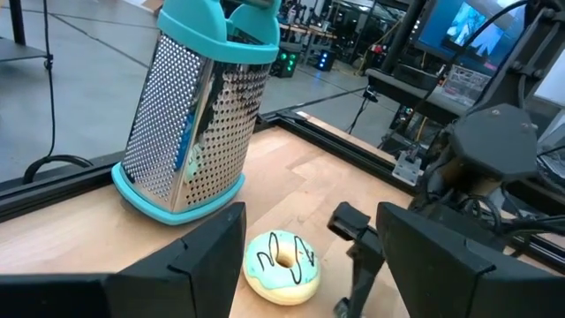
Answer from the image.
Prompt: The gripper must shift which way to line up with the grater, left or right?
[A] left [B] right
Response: A

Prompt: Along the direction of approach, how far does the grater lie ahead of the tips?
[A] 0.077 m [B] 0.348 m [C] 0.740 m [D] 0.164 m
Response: D

